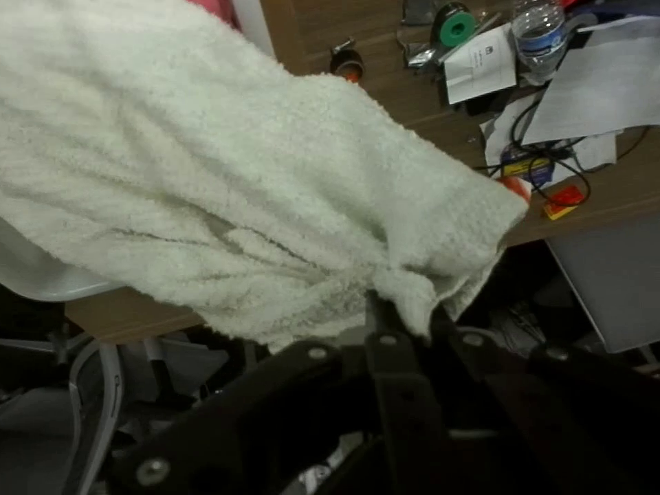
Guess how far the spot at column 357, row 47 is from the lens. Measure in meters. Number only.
0.714
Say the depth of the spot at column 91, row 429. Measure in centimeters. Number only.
175.8
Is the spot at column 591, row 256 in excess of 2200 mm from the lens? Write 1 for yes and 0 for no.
0
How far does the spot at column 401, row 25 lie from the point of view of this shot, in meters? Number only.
0.700
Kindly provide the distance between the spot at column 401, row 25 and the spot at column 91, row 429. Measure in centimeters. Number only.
171.0
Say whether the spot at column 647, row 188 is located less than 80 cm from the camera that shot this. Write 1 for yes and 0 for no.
0
